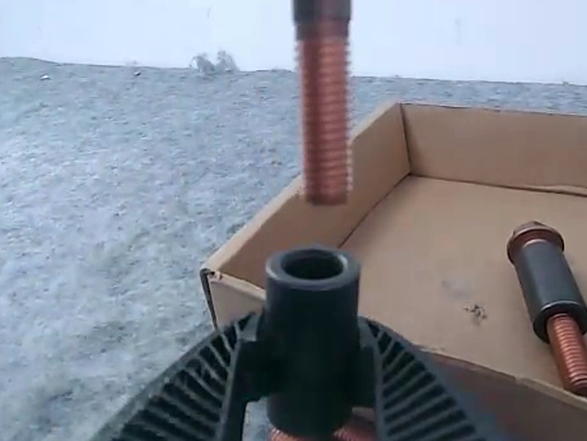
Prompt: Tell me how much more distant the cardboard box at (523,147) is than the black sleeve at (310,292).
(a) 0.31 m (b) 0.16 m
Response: (b) 0.16 m

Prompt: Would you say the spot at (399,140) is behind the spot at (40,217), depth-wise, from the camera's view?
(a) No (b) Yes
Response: (a) No

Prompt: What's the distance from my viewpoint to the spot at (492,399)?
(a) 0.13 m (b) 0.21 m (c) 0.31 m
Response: (a) 0.13 m

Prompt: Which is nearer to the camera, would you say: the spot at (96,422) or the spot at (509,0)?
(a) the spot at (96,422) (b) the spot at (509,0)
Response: (a) the spot at (96,422)

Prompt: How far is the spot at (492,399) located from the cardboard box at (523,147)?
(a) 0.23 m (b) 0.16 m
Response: (b) 0.16 m

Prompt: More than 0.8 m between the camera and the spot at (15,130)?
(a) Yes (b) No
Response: (b) No

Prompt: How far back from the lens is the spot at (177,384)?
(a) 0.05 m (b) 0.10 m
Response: (b) 0.10 m

